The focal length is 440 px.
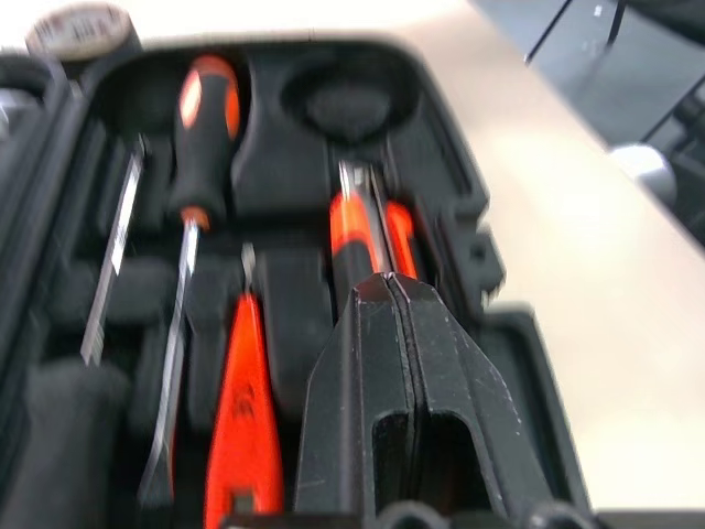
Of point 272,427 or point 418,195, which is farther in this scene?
point 418,195

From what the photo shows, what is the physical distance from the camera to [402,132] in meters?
0.165

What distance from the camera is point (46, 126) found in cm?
15.8

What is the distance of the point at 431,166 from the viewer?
0.155 meters

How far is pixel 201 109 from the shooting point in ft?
0.546

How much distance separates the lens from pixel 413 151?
0.160m

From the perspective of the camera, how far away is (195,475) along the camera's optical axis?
0.107 m

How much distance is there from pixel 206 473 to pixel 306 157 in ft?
0.348

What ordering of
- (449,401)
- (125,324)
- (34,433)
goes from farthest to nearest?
(125,324), (34,433), (449,401)

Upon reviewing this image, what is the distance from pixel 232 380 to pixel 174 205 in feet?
0.215

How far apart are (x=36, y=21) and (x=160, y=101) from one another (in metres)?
0.118

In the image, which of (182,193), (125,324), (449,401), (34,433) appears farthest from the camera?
(182,193)

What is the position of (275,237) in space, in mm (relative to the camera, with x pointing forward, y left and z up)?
(151, 26, 10)

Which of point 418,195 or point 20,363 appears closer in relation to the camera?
point 20,363

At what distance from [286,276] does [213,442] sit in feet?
0.163

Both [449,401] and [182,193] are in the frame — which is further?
[182,193]

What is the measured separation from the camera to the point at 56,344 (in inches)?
4.74

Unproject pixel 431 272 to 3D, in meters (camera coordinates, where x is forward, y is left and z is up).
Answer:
(0.136, -0.025, -0.002)

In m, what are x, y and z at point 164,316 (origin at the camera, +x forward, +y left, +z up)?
(0.126, 0.054, -0.015)

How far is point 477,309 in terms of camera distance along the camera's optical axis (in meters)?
0.120

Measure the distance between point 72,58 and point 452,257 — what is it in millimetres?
210

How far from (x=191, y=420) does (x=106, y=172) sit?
0.100 m

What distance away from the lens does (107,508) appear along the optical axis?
10.0 cm
